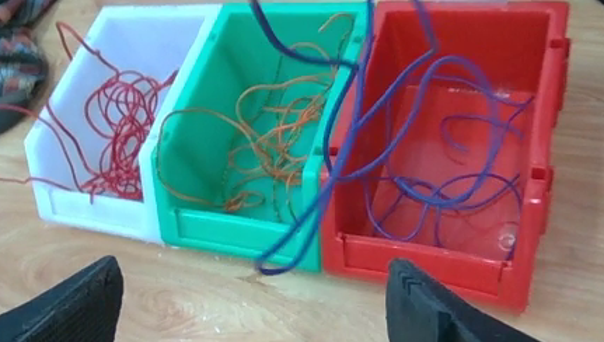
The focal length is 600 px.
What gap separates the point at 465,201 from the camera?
1.311 ft

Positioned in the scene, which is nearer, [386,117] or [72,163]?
[386,117]

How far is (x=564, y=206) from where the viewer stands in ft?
1.25

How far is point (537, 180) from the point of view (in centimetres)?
31.5

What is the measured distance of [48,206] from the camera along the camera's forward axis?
0.46 m

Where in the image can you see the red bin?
[426, 267]

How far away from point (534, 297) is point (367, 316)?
99 mm

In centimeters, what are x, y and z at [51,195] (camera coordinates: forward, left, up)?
(45.7, 19.4, -1.9)

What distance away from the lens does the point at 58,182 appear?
456 millimetres

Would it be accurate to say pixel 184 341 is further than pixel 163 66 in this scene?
No

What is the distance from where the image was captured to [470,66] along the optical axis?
425 millimetres

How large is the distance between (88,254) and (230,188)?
0.13 meters

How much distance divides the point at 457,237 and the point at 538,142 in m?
0.09

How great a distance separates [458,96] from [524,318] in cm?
16.9

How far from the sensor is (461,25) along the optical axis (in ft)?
1.30

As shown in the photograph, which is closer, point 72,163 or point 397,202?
point 397,202

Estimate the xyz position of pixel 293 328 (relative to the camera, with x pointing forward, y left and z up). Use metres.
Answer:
(0.389, 0.006, -0.103)

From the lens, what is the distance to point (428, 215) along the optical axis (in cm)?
40.1
